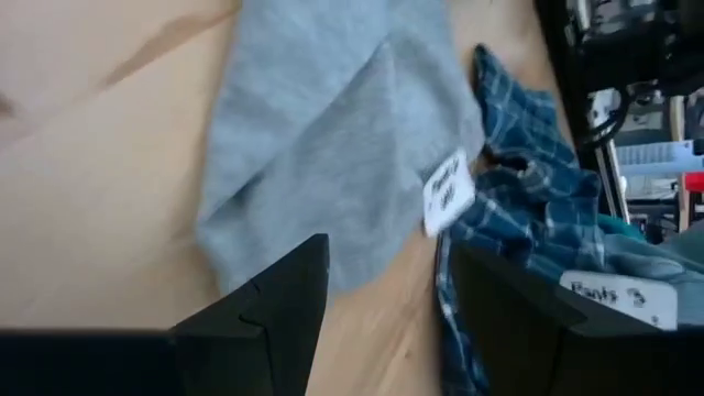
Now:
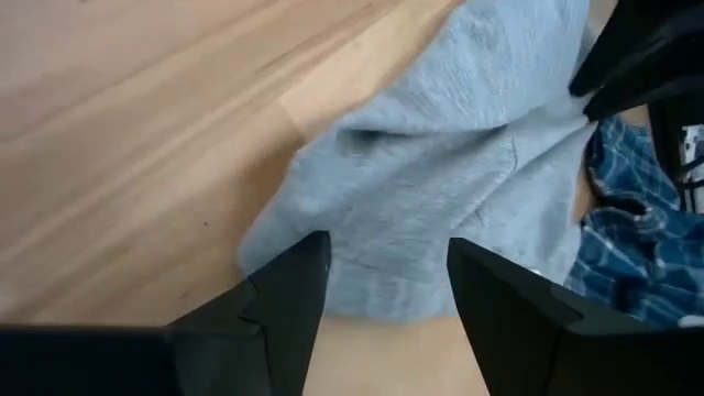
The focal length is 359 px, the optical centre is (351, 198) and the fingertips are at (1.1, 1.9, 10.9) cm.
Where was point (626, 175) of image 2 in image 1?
[516, 133]
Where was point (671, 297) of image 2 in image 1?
[552, 255]
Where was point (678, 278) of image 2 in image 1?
[564, 237]
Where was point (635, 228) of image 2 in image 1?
[522, 186]
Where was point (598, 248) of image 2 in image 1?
[481, 208]
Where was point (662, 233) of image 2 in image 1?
[548, 191]
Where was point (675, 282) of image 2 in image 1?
[561, 240]
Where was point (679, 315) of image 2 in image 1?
[559, 271]
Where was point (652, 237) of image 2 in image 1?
[540, 195]
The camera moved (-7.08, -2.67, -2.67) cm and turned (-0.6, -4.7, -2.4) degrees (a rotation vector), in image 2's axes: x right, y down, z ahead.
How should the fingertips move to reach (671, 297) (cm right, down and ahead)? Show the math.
Same point in image 1: (552, 255)
Lens distortion: small
Without the rotation = (552, 255) rotated by (0.6, 4.7, 2.4) degrees = (590, 263)
Parallax in x = 590 - 671 = -81 px
Pixels from centre = 590 - 351 = 239 px
Depth = (focal length · move right - pixels from centre · move ahead) / parallax = (359 · (-7.08) - 239 · (-2.67)) / (-81) = (-2541.72 - (-638.13)) / (-81) = -1903.59 / (-81) = 23.5 cm
Right of the camera ≈ 21.3 cm
Down from the camera ≈ 6.6 cm
From the fingertips = (right, down, depth) - fingertips = (21.3, 6.6, 23.5) - (1.1, 1.9, 10.9) = (20.2, 4.7, 12.6) cm
Would closing now pinch that exact spot? no
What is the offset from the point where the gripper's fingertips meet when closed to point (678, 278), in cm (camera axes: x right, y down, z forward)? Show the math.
Same point in image 1: (564, 237)
Lens distortion: small
Without the rotation = (564, 237) rotated by (0.6, 4.7, 2.4) degrees = (604, 245)
Parallax in x = 604 - 678 = -74 px
Pixels from centre = 604 - 351 = 253 px
Depth = (focal length · move right - pixels from centre · move ahead) / parallax = (359 · (-7.08) - 253 · (-2.67)) / (-74) = (-2541.72 - (-675.51)) / (-74) = -1866.21 / (-74) = 25.2 cm
Right of the camera ≈ 23.3 cm
Down from the camera ≈ 5.7 cm
From the fingertips = (right, down, depth) - fingertips = (23.3, 5.7, 25.2) - (1.1, 1.9, 10.9) = (22.2, 3.8, 14.3) cm
Would closing now pinch that exact spot? no
